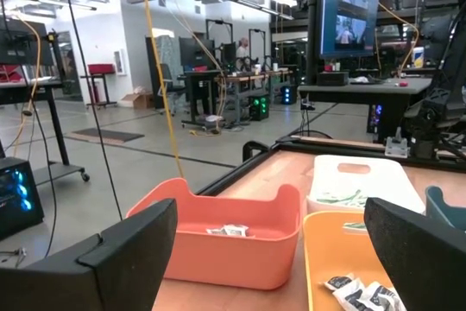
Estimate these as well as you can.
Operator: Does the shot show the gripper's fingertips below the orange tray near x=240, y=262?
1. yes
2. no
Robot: 2
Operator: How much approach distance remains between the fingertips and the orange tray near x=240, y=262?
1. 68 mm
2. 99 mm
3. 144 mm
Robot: 3
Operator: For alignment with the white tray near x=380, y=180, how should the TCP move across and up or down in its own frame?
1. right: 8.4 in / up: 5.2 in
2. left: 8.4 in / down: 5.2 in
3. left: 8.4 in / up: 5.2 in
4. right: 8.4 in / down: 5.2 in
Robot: 4
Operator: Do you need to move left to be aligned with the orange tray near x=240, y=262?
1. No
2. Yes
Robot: 2
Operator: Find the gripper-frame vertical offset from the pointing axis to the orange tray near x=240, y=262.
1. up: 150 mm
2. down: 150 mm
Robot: 2
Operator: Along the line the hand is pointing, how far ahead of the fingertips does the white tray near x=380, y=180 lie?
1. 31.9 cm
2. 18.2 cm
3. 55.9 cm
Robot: 1
